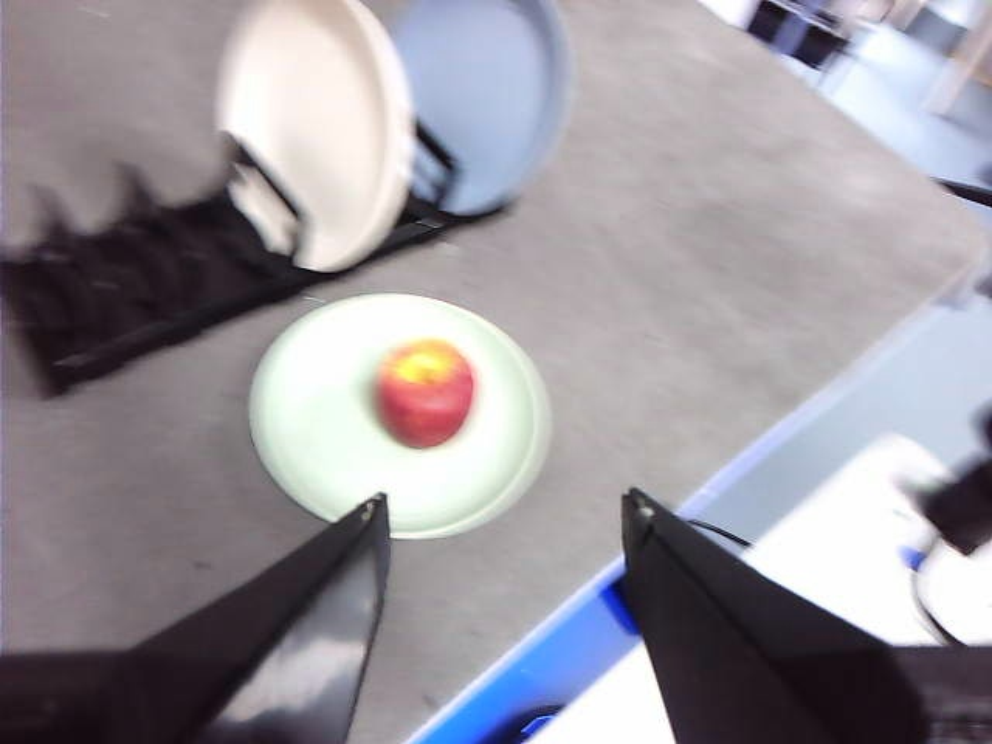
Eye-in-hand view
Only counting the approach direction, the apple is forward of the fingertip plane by 32 centimeters.
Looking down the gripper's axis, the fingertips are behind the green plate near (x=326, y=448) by 32 centimeters.
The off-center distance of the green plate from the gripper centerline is 13 centimeters to the left.
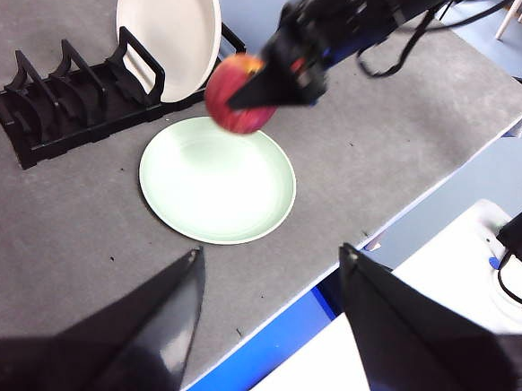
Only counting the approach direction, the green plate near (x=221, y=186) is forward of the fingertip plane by 38 centimeters.
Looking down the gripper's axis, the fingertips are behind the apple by 29 centimeters.
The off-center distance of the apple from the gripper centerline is 3 centimeters to the left.
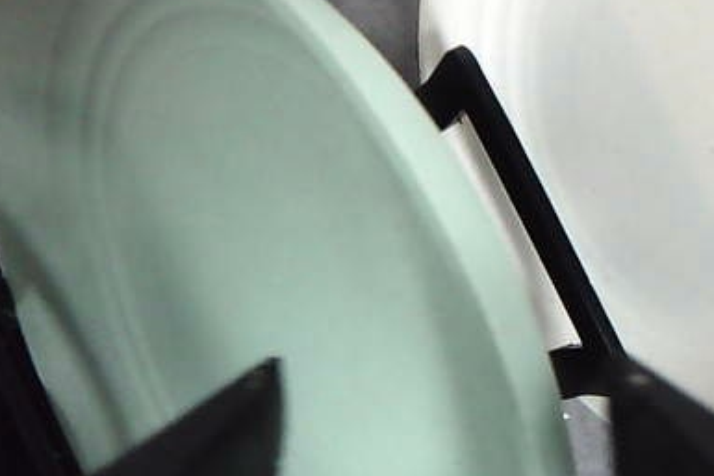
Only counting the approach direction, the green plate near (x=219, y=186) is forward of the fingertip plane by 7 centimeters.
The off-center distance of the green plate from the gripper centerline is 5 centimeters to the left.
